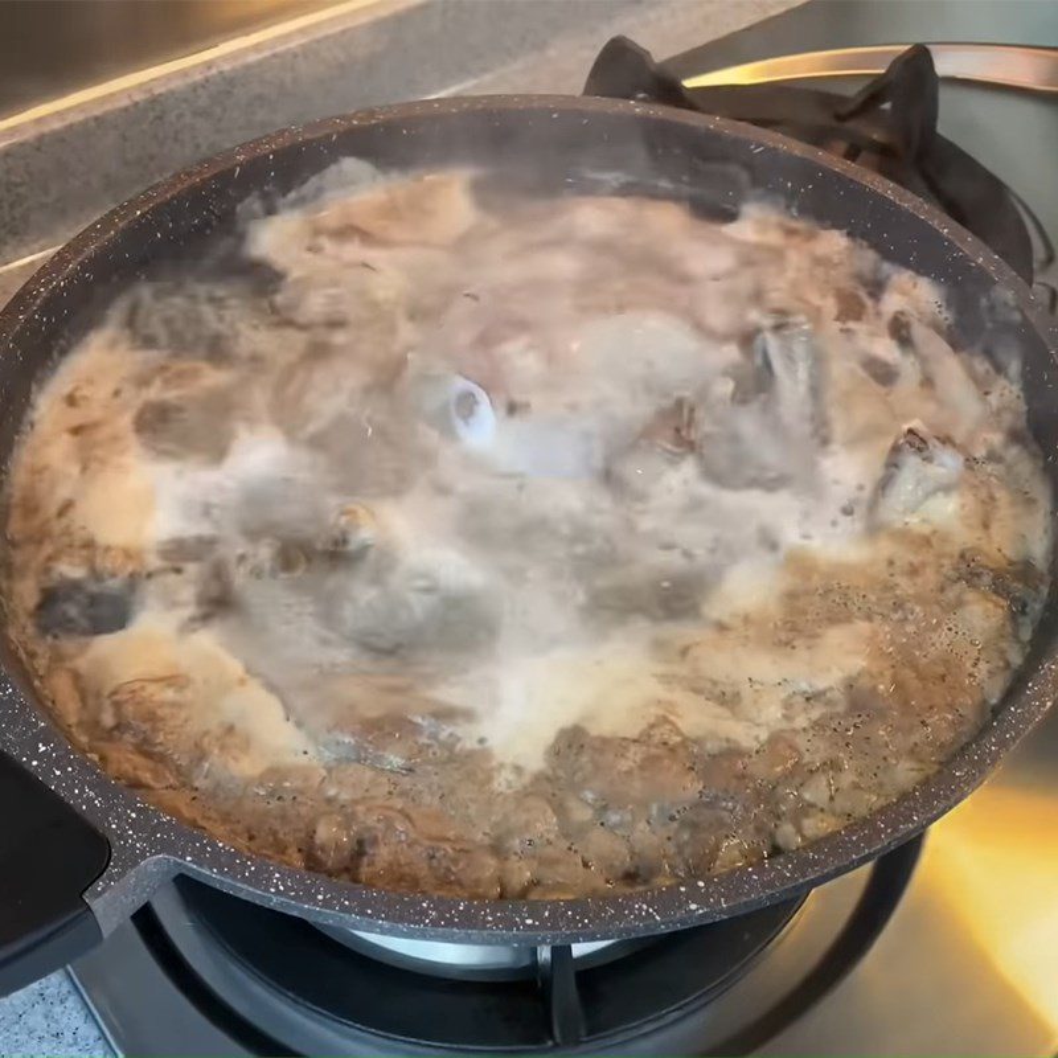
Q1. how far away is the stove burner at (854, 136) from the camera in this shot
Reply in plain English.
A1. Around 652 mm.

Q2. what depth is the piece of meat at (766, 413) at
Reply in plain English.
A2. About 570 mm from the camera.

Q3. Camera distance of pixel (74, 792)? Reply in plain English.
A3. I'd say 432 mm.

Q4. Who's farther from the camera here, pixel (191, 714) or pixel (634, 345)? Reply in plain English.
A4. Pixel (634, 345) is deeper.

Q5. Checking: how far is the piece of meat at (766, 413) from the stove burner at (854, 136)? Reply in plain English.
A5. That's roughly 133 mm.

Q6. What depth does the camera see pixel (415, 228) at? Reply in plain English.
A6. Looks like 613 mm.

